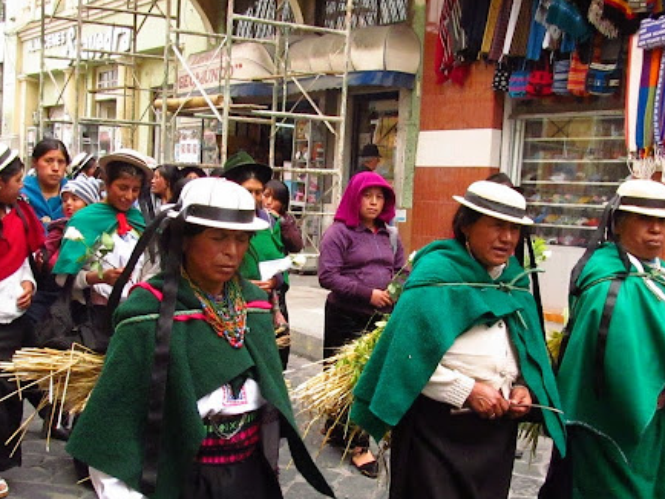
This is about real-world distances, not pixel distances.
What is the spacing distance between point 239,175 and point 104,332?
1.67 metres

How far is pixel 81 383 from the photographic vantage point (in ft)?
12.1

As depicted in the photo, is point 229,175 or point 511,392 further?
point 229,175

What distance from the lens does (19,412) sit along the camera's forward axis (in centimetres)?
549

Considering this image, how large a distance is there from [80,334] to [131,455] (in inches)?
120

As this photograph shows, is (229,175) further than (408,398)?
Yes

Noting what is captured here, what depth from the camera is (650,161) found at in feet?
34.0

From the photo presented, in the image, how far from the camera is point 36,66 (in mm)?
24508

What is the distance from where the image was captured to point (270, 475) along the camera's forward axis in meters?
3.02

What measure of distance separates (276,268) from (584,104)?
6353 millimetres

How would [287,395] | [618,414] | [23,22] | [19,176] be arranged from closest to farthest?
[287,395] → [618,414] → [19,176] → [23,22]

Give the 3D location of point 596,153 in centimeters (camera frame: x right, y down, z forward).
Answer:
(305, -110, 1140)

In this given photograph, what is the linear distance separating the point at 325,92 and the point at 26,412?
9437 millimetres

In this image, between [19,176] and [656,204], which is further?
[19,176]

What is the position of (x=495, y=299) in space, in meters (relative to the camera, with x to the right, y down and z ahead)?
(0.59, 0.18, 3.55)

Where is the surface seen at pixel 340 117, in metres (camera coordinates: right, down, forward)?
(0.12, -1.89, 14.17)

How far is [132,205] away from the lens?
5519 mm

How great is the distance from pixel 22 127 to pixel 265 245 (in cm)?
2043

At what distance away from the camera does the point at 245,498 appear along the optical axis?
2930mm

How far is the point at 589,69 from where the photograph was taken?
10.9 m

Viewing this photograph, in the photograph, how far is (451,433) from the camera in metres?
3.51

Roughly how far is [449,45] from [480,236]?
9624 mm

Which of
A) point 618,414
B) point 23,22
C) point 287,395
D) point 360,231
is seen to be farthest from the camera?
point 23,22
